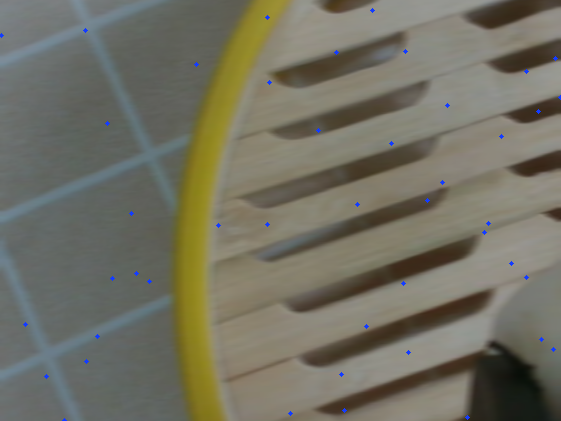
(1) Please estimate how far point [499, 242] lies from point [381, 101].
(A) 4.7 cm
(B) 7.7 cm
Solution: (A)
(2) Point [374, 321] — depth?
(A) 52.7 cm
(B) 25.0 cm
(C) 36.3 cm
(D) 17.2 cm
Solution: (D)
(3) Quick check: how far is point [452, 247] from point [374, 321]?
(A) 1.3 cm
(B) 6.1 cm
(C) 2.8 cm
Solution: (C)
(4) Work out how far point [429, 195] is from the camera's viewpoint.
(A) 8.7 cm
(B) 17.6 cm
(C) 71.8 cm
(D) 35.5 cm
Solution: (B)
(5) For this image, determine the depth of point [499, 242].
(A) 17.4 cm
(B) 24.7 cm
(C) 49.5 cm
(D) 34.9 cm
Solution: (A)
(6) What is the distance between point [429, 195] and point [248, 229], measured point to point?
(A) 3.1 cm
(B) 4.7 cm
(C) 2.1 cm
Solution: (B)
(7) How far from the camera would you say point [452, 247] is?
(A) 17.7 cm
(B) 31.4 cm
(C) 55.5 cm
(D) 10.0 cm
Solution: (A)
